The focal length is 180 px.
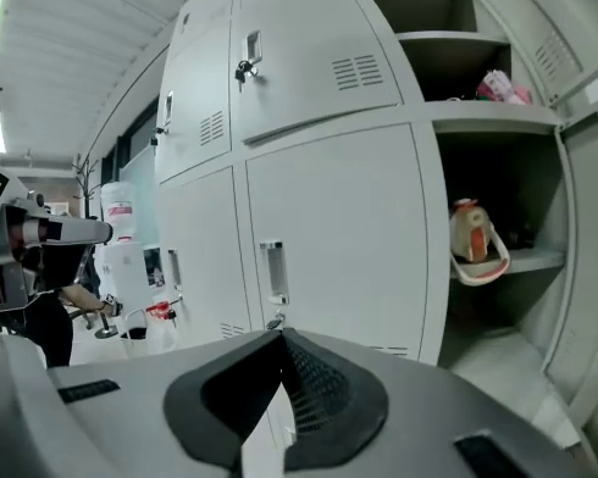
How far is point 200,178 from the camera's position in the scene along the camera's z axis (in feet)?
1.127

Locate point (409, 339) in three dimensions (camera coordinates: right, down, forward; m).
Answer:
(0.162, 0.144, 0.229)

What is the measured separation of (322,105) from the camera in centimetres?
24.0

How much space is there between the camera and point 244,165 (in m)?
0.300

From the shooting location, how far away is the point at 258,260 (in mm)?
308

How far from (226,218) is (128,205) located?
1457 millimetres

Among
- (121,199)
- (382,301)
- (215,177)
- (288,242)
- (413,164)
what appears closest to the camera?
(413,164)

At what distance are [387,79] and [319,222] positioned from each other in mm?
236

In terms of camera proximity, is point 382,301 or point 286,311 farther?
point 286,311

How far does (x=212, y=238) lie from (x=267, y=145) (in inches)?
8.04

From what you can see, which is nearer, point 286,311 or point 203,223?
point 286,311

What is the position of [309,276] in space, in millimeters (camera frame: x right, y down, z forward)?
(16, 57, 277)

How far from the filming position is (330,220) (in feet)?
0.848

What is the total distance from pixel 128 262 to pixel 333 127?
1597mm

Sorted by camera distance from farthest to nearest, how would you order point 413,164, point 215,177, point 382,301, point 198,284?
point 198,284 > point 215,177 > point 382,301 > point 413,164

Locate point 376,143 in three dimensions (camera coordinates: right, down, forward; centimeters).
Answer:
(10.6, -12.9, 22.6)

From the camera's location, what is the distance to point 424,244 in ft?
0.711

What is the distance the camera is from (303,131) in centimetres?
25.9

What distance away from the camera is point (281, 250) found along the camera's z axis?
290mm

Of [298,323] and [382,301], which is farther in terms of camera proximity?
[298,323]

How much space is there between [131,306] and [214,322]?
4.198ft

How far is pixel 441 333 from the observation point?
213 millimetres

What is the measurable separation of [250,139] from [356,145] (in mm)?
176
